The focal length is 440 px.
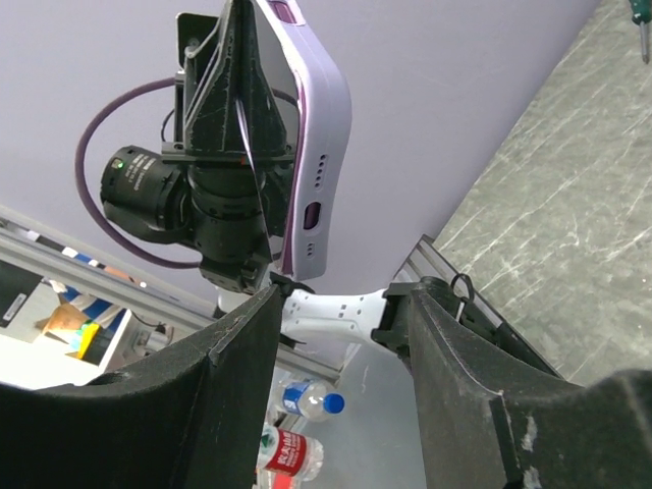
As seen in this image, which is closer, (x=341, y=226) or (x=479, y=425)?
(x=479, y=425)

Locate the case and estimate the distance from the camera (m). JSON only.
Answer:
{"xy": [319, 153], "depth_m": 0.113}

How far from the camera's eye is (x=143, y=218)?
1.112ft

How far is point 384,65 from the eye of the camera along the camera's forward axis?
65.0cm

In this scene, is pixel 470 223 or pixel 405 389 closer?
pixel 405 389

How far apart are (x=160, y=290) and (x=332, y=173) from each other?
0.685 metres

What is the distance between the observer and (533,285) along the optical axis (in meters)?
0.495

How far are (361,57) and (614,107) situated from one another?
0.345 meters

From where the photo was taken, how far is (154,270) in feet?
2.430

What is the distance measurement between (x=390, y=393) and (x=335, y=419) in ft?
0.494

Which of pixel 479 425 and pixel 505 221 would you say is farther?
pixel 505 221

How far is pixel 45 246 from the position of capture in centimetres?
66.8

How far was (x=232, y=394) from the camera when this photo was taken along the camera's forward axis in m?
0.097

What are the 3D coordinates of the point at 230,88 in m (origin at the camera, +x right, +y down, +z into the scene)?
(-0.047, -0.078, 0.222)

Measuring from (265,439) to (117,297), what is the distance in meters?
0.307

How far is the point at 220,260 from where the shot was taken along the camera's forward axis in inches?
14.14

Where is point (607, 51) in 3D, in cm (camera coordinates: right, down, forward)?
(38.0, -26.0, 56.2)

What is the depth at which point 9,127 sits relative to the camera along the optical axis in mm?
651
